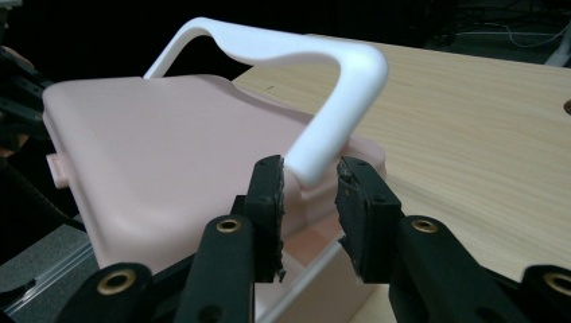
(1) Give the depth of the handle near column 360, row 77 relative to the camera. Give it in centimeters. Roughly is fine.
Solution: Approx. 13 centimeters
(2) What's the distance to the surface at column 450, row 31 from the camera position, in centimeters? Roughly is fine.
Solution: Approx. 171 centimeters
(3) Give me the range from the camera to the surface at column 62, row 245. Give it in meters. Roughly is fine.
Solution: Approx. 1.25 meters
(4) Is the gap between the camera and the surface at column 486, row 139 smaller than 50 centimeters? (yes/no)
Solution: Yes
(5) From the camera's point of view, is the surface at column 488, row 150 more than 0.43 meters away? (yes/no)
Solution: No
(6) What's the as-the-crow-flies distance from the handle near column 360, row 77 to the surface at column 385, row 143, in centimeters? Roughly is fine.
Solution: Approx. 27 centimeters
